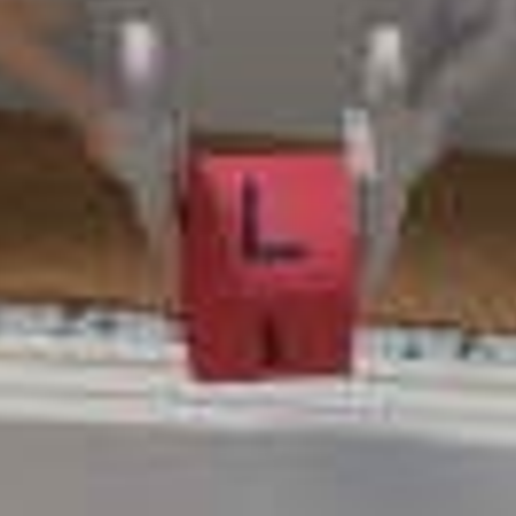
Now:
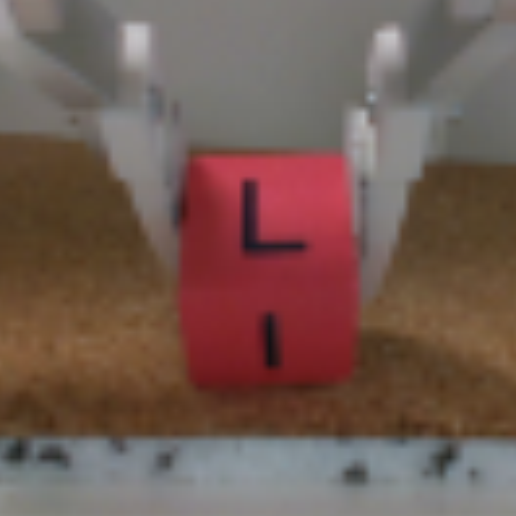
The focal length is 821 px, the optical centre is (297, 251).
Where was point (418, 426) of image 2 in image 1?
[451, 323]
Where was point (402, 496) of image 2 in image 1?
[440, 363]
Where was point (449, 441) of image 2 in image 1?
[471, 332]
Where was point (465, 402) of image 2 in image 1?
[482, 312]
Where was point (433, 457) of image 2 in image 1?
[461, 342]
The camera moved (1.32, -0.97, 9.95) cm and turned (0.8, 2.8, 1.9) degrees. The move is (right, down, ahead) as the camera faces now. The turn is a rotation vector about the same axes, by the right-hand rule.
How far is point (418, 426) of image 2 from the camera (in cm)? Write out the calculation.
Match in image 1: (451, 323)
Lens distortion: small
With the camera's turn undone = (451, 323) rotated by (-0.8, -2.8, -1.9) degrees = (412, 329)
Shift in y = 329 - 426 = -97 px
Pixels from centre = 329 - 251 = 78 px
Depth = (focal length * move down - pixels from centre * move ahead) / shift = (821 * (-0.97) - 78 * 9.95) / (-97) = (-796.37 - 776.1) / (-97) = -1572.47 / (-97) = 16.2 cm
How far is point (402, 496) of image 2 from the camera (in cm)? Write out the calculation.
Match in image 1: (440, 363)
Lens distortion: small
With the camera's turn undone = (440, 363) rotated by (-0.8, -2.8, -1.9) degrees = (403, 370)
Shift in y = 370 - 496 = -126 px
Pixels from centre = 370 - 251 = 119 px
Depth = (focal length * move down - pixels from centre * move ahead) / shift = (821 * (-0.97) - 119 * 9.95) / (-126) = (-796.37 - 1184.05) / (-126) = -1980.42 / (-126) = 15.7 cm
